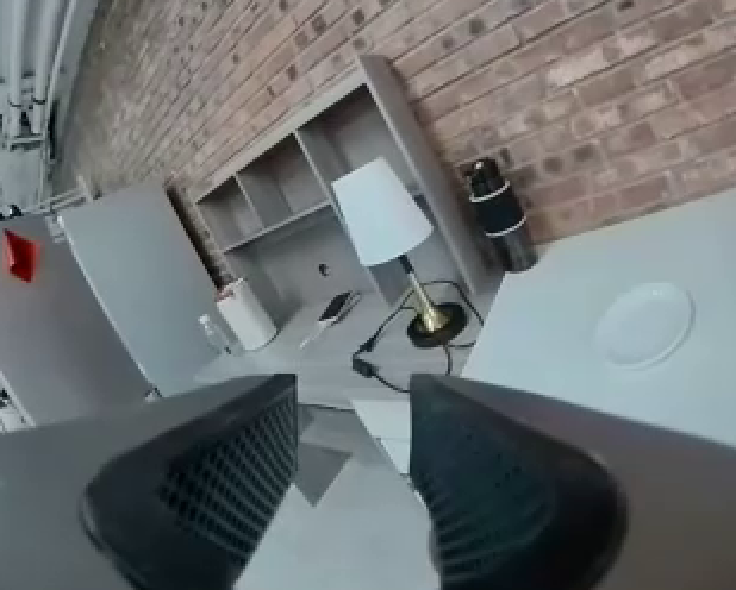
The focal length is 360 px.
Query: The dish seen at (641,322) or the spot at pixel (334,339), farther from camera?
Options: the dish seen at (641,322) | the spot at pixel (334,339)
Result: the spot at pixel (334,339)
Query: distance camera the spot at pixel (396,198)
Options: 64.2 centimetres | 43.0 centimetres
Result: 64.2 centimetres
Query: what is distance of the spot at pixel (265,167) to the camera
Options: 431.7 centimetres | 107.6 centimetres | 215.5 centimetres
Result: 107.6 centimetres
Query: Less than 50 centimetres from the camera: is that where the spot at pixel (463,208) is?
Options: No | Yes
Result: No
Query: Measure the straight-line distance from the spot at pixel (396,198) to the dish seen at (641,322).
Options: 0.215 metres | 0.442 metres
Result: 0.442 metres
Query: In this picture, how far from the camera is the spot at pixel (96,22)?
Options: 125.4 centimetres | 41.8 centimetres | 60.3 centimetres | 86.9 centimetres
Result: 125.4 centimetres
